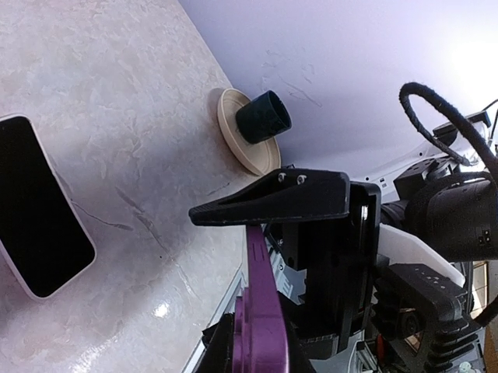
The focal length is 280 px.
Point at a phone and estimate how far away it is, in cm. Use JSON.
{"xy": [47, 248], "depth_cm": 17.0}
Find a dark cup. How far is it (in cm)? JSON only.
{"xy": [263, 118], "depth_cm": 51.5}
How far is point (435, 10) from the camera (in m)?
0.450
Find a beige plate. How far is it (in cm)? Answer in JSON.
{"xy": [230, 101], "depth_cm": 54.2}
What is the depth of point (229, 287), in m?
0.349
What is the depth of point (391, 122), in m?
0.610
